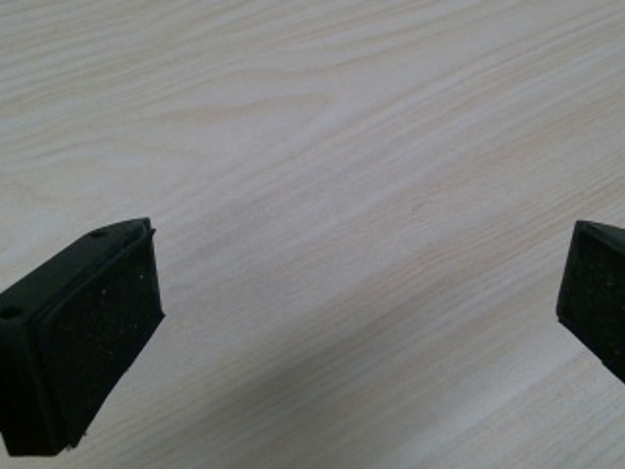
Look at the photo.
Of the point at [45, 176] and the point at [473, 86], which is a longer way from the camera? the point at [473, 86]
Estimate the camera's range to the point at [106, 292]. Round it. 8 cm
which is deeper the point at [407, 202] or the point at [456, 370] the point at [407, 202]
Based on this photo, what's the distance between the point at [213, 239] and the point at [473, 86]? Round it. 13 cm
